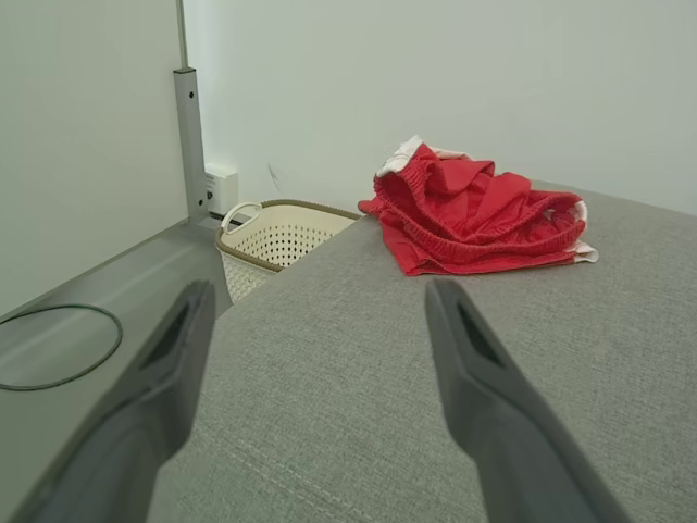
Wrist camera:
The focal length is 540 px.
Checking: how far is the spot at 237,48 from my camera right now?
The camera is 0.931 m from the spot at 237,48.
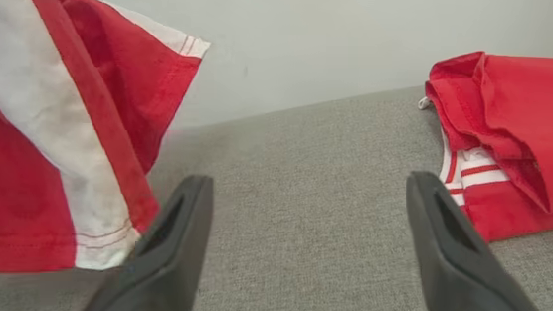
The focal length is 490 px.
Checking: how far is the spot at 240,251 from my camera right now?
The camera is 0.272 m from the spot at 240,251.
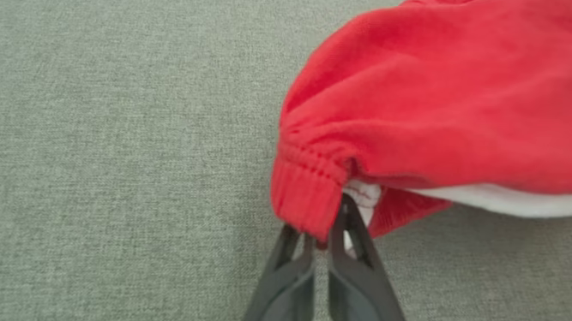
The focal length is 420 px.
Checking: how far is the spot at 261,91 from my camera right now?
The camera is 0.217 m from the spot at 261,91.
